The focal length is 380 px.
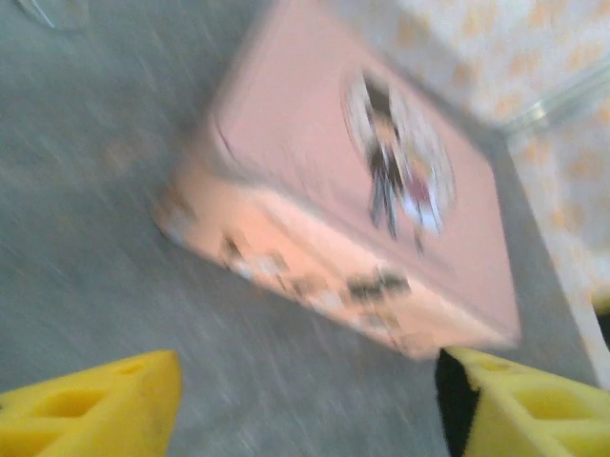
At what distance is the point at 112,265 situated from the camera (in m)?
0.193

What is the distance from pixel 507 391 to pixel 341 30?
0.263 m

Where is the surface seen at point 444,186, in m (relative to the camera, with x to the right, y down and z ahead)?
(0.104, -0.031, 0.269)

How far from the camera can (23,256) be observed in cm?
17.1

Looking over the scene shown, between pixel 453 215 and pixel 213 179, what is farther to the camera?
pixel 453 215

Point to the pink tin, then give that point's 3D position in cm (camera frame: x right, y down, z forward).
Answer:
(362,190), at (3.4, -2.1, 20.4)

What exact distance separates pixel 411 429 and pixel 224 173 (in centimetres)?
23.7

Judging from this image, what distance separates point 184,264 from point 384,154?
138 mm

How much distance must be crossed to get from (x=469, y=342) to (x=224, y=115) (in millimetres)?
219

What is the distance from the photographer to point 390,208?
21.4 centimetres

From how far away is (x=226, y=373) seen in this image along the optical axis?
0.681ft

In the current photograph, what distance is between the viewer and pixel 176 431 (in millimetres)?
181

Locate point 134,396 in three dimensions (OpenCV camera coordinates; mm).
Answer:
(-34, 34, 76)

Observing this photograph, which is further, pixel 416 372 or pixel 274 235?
pixel 416 372

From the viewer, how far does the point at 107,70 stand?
236 millimetres

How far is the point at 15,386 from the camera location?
15.2 cm

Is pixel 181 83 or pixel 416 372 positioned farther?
pixel 416 372

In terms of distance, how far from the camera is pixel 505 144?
2.441 feet
